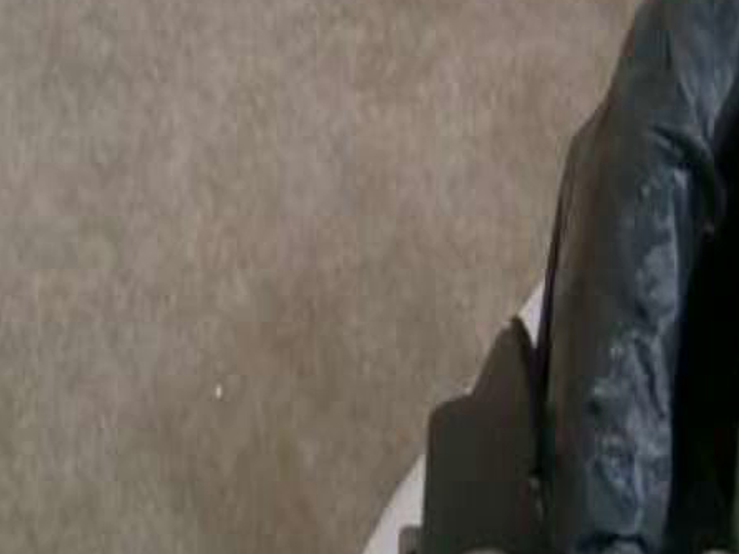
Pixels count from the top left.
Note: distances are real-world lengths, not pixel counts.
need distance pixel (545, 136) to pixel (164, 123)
10.6 inches

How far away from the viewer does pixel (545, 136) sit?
24.1 inches

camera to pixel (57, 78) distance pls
22.2 inches

